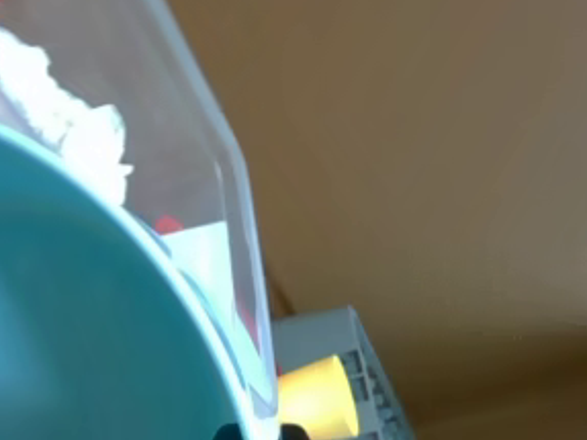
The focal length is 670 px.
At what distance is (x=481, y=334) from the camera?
105.5 cm

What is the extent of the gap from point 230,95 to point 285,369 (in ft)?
1.014

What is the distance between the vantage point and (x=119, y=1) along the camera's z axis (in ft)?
1.069

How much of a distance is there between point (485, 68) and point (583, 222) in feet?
1.046

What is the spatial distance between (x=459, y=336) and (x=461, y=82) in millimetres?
503

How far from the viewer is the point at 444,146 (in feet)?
2.423

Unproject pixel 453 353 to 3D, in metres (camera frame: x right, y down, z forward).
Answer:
(0.258, 0.216, 1.087)

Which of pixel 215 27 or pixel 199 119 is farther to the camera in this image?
pixel 215 27

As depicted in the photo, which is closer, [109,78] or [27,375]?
[27,375]

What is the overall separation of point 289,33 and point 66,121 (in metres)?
0.330

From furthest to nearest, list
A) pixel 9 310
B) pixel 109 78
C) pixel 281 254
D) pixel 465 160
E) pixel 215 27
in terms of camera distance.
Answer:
pixel 281 254 > pixel 465 160 > pixel 215 27 > pixel 109 78 > pixel 9 310

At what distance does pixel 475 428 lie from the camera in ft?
4.046

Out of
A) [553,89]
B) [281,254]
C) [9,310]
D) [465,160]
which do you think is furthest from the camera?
[281,254]

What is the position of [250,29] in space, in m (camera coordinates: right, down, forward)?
(-0.039, -0.170, 0.593)

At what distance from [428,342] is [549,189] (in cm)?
34.6

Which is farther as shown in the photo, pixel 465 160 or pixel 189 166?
pixel 465 160

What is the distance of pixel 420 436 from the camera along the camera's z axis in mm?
1249

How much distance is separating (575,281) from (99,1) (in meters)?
0.849

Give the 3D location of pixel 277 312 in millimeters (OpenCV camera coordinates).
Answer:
(-22, 117, 846)

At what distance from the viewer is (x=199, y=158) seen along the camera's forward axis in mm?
406

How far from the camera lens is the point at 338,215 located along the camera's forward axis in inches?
31.45

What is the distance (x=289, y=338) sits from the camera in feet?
2.511

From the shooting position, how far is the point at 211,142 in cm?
40.0
